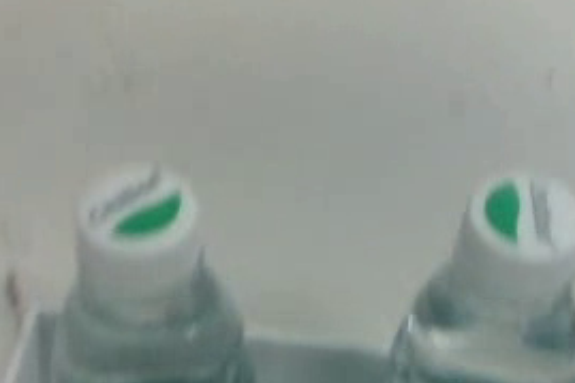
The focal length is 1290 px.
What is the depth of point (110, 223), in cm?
31.8
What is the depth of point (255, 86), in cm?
62.6
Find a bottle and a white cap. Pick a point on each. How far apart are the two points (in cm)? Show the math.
Bottle: at (488, 351), depth: about 35.3 cm
White cap: at (522, 234), depth: about 32.8 cm
Gap across the image: about 3.0 cm
Depth gap = 35.3 - 32.8 = 2.5 cm
Distance = sqrt(gap across the image^2 + depth gap^2) = sqrt(3.0^2 + 2.5^2) = 3.9 cm
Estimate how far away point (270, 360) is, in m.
0.444
